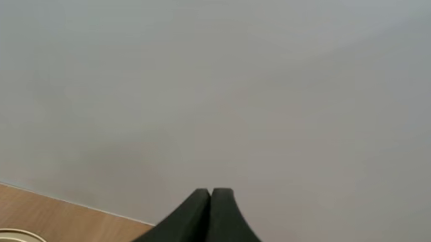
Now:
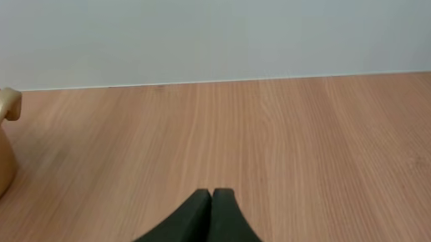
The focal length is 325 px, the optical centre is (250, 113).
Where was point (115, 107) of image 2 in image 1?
out of view
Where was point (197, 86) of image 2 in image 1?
out of view
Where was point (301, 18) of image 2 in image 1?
[327, 233]
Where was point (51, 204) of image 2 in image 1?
out of view
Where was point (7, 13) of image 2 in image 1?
[84, 160]
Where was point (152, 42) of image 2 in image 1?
hidden
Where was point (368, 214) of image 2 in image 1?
out of view
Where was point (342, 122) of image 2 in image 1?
out of view
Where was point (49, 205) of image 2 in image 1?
out of view
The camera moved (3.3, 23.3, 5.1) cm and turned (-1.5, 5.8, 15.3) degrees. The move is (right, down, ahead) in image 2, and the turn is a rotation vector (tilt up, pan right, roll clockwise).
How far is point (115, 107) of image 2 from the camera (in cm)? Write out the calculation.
In image 1: out of view, so can't triangulate
Estimated depth ≈ 39.3 cm
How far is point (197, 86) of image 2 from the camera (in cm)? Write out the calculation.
In image 1: out of view, so can't triangulate
Estimated depth ≈ 42.4 cm
